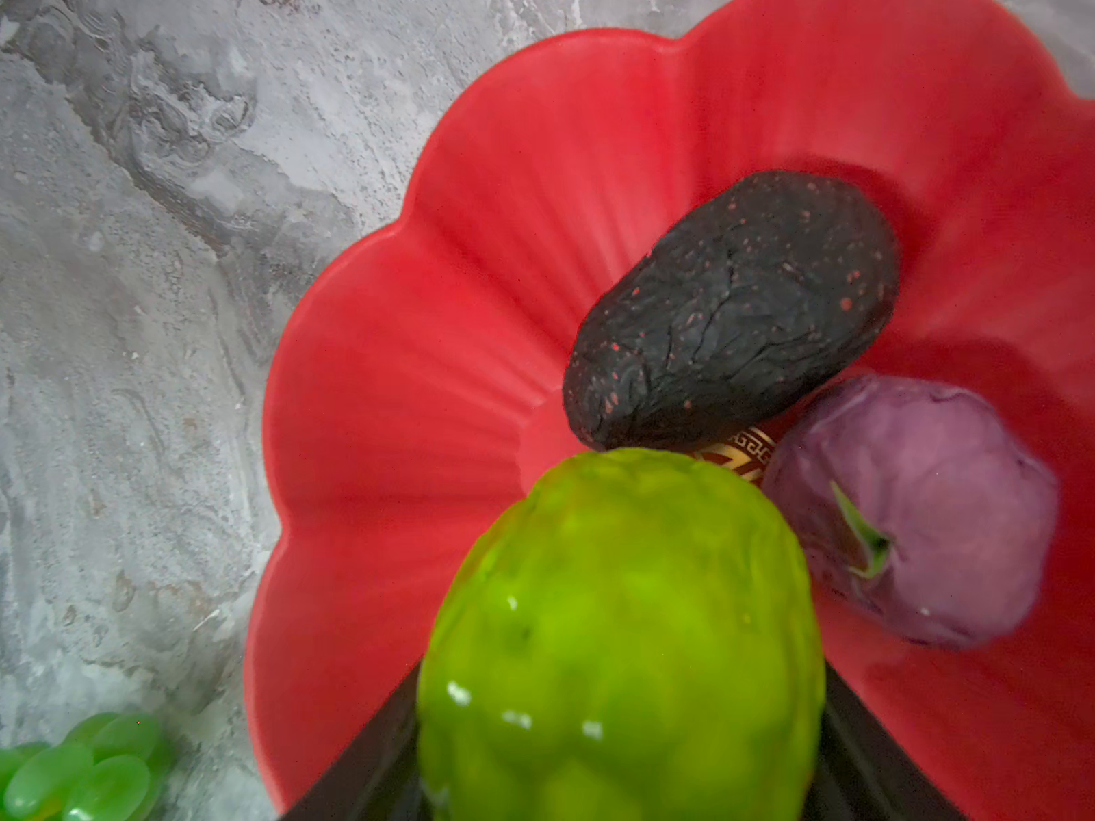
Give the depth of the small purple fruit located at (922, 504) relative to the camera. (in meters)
0.090m
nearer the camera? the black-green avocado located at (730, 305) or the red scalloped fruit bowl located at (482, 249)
The black-green avocado
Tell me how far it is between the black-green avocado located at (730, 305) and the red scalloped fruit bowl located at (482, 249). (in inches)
3.1in
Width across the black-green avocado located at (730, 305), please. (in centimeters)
4.9cm
